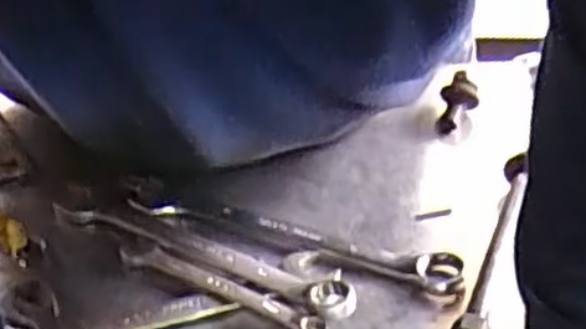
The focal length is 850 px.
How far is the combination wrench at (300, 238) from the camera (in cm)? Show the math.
Opposite edges: (132, 198), (464, 279)
True span parallel to the image plane ≈ 17.6 cm
Span in the image = √((464 - 132)² + (279 - 198)²) = 342 px
Distance from the camera = focal length · true span / span in the image = 850 · 17.6 / 342 = 43.7 cm
